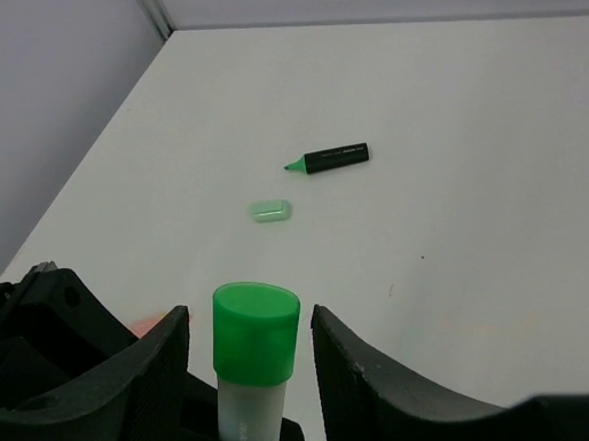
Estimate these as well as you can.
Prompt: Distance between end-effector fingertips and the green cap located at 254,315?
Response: 1.3 centimeters

